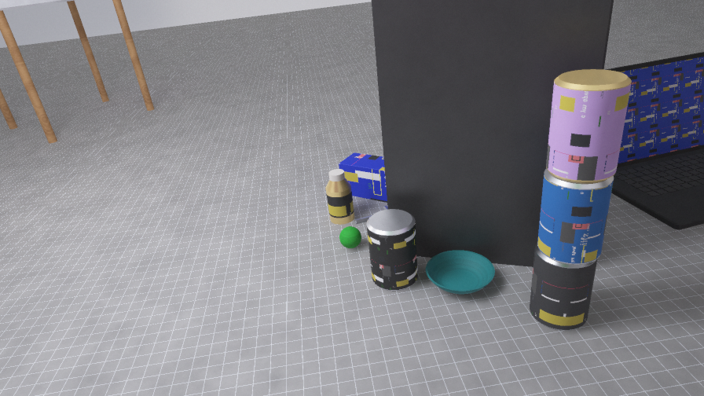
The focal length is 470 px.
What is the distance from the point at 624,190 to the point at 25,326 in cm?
108.6

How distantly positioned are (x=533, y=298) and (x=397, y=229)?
0.681ft

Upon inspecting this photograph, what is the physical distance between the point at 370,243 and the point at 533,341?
26.1 cm

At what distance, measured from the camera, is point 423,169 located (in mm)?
726

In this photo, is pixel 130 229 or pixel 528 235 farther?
pixel 130 229

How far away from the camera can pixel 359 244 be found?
85.9cm

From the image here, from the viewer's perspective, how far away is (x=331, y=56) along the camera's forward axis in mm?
2498

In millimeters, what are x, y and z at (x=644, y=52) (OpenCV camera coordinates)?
(1175, -585, 1878)

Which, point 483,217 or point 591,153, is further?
point 483,217

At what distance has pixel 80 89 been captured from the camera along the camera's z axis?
7.931 feet

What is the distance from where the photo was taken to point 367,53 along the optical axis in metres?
2.451

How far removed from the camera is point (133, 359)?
2.166 ft

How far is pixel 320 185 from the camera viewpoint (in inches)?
43.18

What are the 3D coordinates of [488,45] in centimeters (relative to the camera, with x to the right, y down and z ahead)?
(17.9, -19.9, 61.4)

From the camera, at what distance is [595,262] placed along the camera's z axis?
0.580 m

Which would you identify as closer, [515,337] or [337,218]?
[515,337]

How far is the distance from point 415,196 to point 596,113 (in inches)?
12.68
